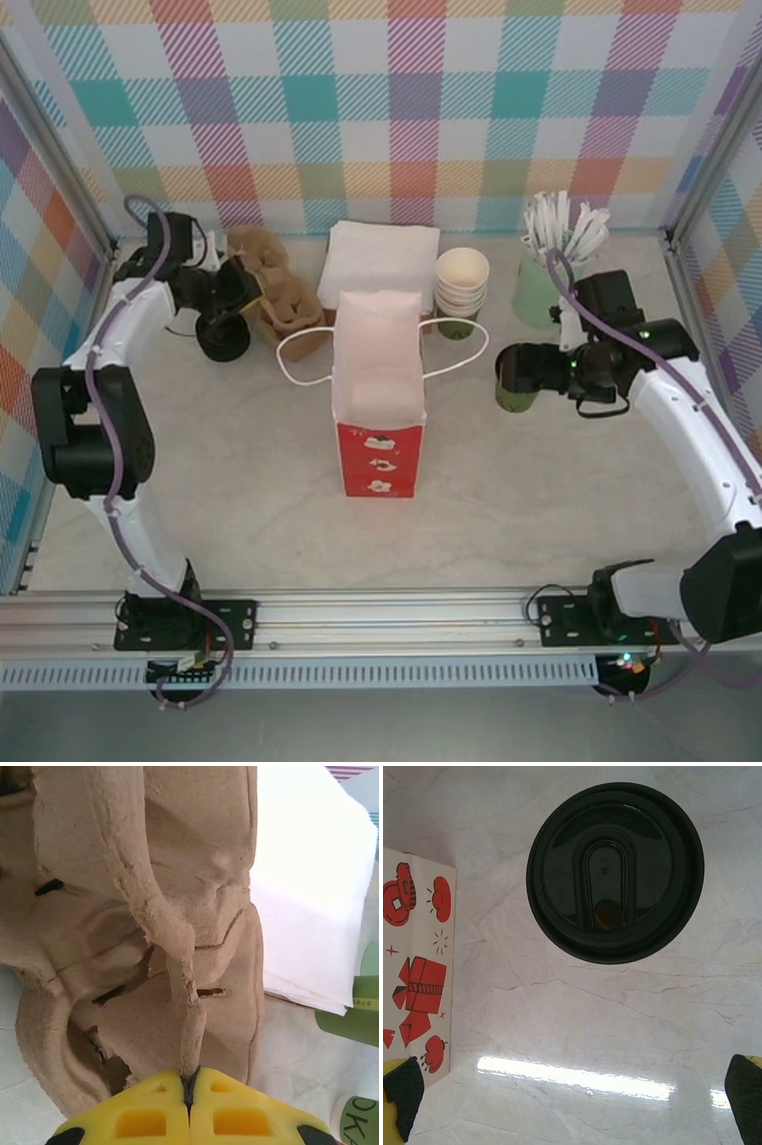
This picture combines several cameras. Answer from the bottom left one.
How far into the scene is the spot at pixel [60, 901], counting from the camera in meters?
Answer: approximately 0.145 metres
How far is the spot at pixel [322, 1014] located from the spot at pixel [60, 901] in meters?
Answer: approximately 0.325 metres
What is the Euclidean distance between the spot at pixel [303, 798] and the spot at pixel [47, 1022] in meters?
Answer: approximately 0.266 metres
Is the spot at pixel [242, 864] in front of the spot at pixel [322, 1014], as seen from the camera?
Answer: yep
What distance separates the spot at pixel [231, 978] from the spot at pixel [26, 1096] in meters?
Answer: approximately 0.162 metres
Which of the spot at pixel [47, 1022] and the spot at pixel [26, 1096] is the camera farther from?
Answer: the spot at pixel [26, 1096]
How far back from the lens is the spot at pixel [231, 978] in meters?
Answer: approximately 0.119 metres
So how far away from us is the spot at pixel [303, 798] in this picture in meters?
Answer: approximately 0.282 metres
